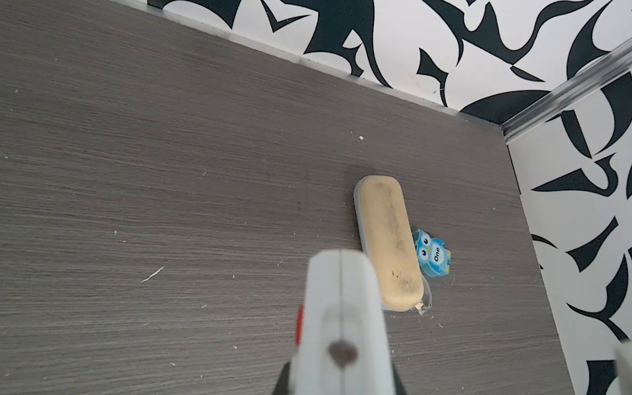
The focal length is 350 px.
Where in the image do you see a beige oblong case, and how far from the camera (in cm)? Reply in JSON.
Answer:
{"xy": [389, 244], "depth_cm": 47.9}

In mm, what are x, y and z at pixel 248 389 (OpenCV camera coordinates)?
(-69, 190, 390)

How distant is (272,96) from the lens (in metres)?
0.538

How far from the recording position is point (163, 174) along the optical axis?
42.9 cm

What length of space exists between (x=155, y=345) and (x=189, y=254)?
91 millimetres

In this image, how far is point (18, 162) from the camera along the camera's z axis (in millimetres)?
372

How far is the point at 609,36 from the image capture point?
1.978 feet

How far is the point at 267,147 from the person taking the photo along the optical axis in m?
0.503

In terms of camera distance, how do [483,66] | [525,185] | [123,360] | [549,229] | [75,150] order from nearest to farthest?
[123,360], [75,150], [483,66], [549,229], [525,185]

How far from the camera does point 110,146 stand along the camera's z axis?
1.358 feet

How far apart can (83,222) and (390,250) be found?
35.6cm

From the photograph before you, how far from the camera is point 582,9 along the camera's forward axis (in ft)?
1.803

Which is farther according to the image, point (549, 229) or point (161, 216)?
point (549, 229)

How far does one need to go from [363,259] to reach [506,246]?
2.198ft

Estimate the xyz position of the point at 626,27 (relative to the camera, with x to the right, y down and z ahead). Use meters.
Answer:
(0.551, -0.281, 0.584)

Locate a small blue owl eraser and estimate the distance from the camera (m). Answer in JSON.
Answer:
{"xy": [432, 252], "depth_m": 0.543}

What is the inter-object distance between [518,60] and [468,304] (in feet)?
1.441

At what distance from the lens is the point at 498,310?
1.928 ft

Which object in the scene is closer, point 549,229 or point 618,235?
point 618,235
